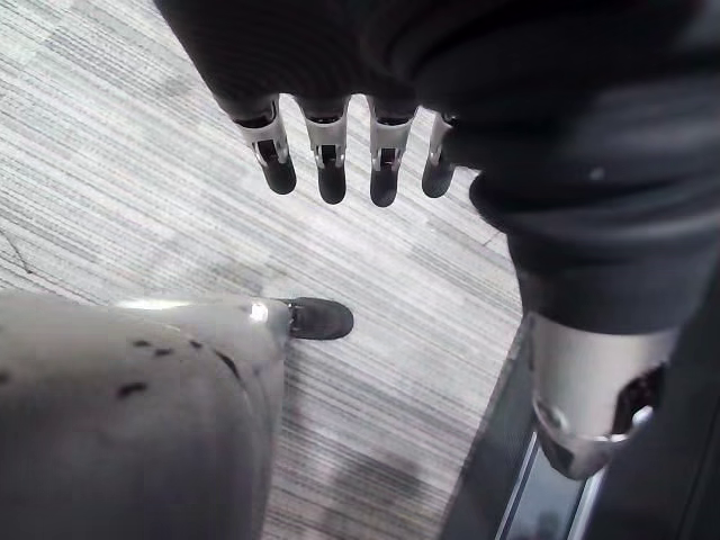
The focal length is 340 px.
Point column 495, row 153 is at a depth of 6.2 cm.
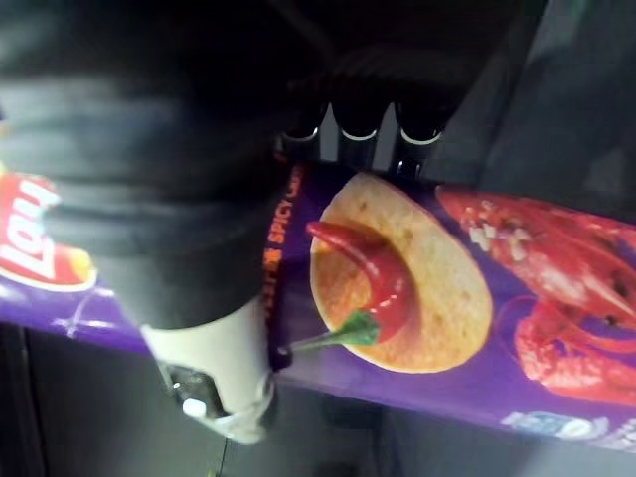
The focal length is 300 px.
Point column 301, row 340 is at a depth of 8.0 cm.
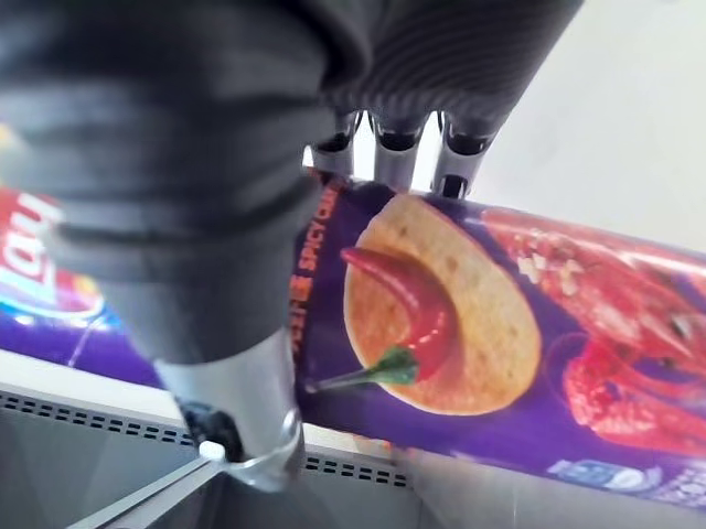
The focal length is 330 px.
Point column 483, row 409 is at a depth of 8.5 cm.
